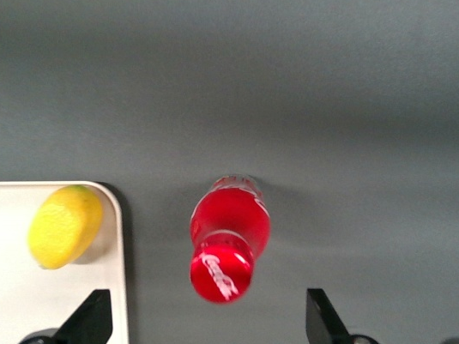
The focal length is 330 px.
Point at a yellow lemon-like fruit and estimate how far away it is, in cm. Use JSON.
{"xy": [66, 226], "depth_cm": 26.7}
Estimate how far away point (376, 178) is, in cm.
30.8
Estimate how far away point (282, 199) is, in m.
0.313
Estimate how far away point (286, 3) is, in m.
0.296
